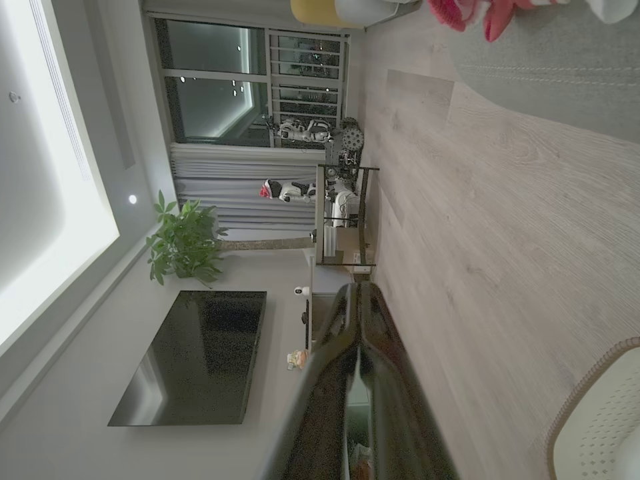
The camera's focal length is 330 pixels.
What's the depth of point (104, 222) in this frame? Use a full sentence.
In this image, the depth of point (104, 222) is roughly 12 ft.
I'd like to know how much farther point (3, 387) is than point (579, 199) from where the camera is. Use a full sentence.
Subtracting the depth of point (579, 199) from that of point (3, 387) gives 6 ft.
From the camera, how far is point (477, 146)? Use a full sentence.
The distance from the camera to point (477, 146) is 3 ft.
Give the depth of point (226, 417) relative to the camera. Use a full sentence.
The camera sees point (226, 417) at a depth of 6 ft.
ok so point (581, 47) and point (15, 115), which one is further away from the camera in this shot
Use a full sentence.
Between point (581, 47) and point (15, 115), the more distant from the lens is point (15, 115).
